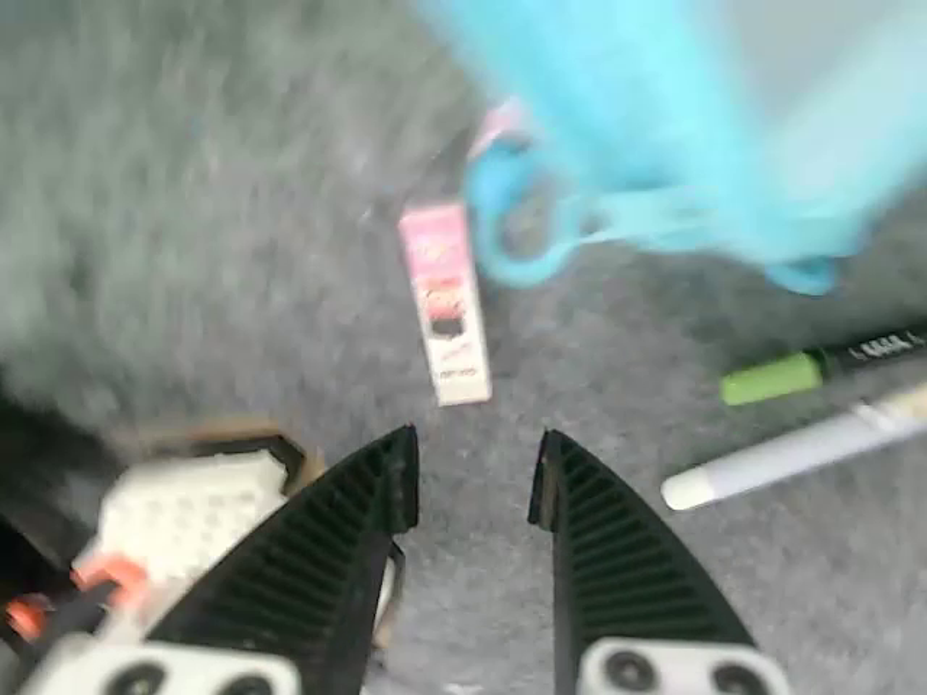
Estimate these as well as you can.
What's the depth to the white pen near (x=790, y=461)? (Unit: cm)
20.1 cm.

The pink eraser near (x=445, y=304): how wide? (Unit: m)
0.017 m.

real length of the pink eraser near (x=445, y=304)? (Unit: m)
0.060 m.

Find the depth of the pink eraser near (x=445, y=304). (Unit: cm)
18.0 cm.

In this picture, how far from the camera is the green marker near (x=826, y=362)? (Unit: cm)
18.8 cm.

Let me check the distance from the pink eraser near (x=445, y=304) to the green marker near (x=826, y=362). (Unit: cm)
11.0 cm.

